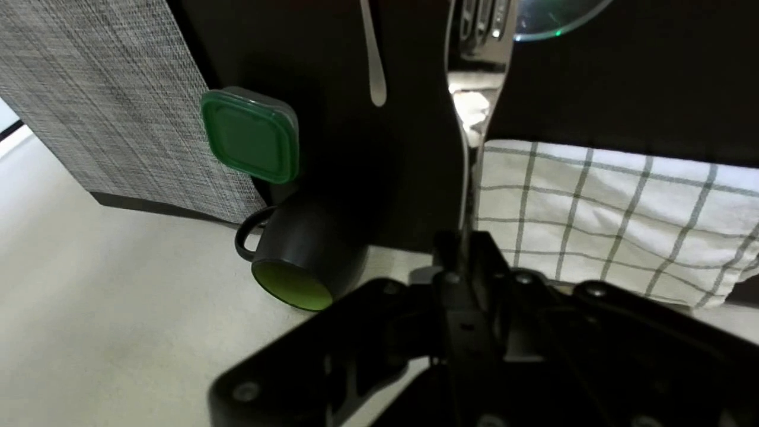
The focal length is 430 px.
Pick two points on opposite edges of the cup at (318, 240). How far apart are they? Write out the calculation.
Real span ≈ 12.1 cm
Opposite edges: (257, 281), (359, 215)
Span in the image = √((359 - 257)² + (281 - 215)²) = 121 px
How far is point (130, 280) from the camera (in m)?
0.556
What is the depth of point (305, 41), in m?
0.335
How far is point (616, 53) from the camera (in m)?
0.268
